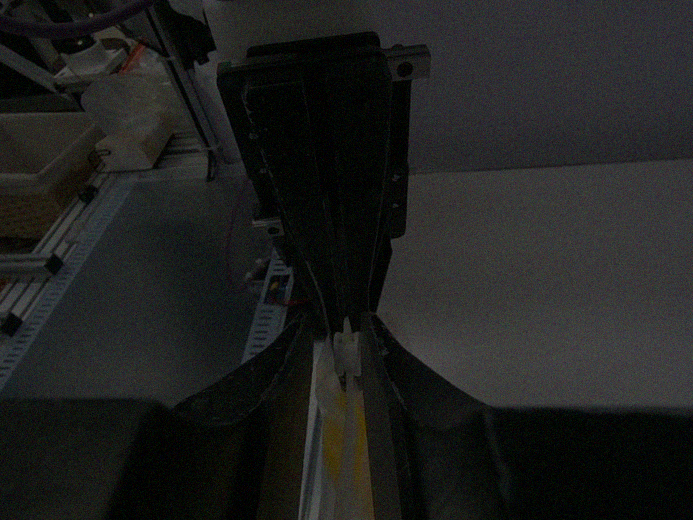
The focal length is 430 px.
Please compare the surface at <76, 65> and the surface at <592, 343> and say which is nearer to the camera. surface at <592, 343>
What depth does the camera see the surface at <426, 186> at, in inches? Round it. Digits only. 28
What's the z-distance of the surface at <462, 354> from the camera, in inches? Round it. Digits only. 20
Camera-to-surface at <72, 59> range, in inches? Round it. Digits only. 46
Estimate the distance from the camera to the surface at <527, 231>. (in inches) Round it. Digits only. 24
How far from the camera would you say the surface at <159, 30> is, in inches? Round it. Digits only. 25
